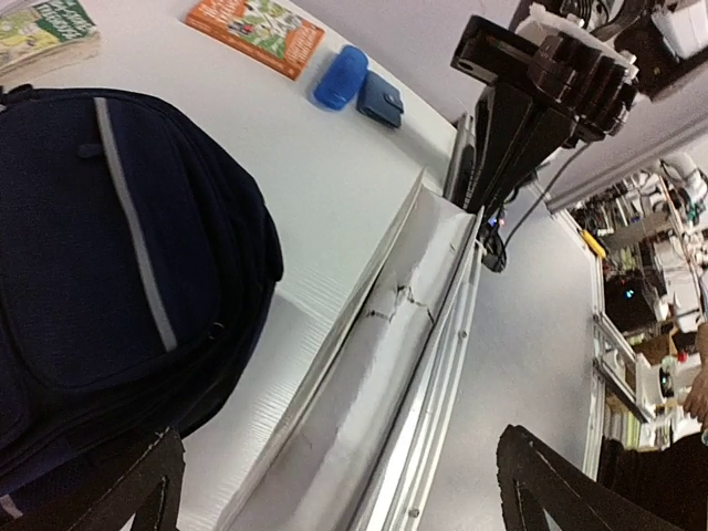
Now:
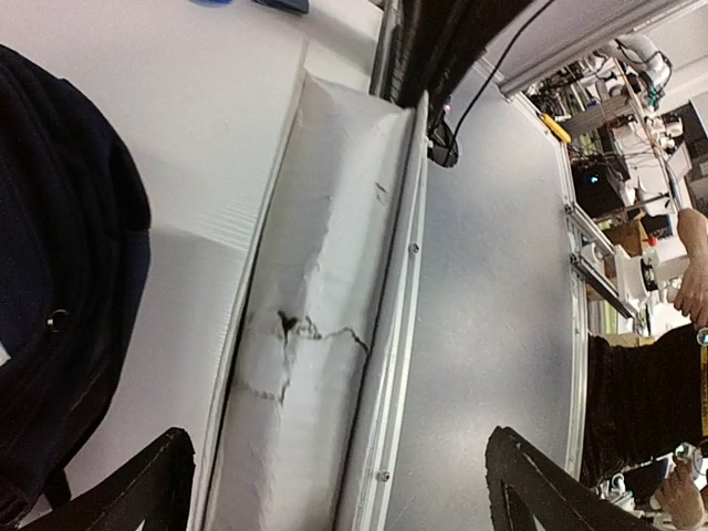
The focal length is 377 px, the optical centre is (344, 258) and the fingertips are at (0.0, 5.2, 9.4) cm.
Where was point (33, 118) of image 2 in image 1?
[211, 181]
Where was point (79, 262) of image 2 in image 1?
[237, 293]
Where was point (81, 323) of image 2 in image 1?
[229, 337]
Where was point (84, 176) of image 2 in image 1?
[244, 232]
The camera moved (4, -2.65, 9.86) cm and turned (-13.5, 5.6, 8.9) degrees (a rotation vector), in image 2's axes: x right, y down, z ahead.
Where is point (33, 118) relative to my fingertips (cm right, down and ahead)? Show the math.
Match in image 1: (211, 181)
Lens distortion: too large to triangulate
Depth ≈ 17.4 cm
Right of the camera ≈ -20.1 cm
Down from the camera ≈ -9.0 cm
Offset = (right, down, depth) - fingertips = (-20.1, -9.0, 17.4) - (0.0, 5.2, 9.4) = (-20.1, -14.2, 8.0) cm
Between the fingers? no
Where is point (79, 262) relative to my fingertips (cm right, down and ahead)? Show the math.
Match in image 1: (237, 293)
Lens distortion: too large to triangulate
Depth ≈ 18.0 cm
Right of the camera ≈ -15.3 cm
Down from the camera ≈ 0.2 cm
Offset = (right, down, depth) - fingertips = (-15.3, 0.2, 18.0) - (0.0, 5.2, 9.4) = (-15.3, -5.0, 8.6) cm
Between the fingers? no
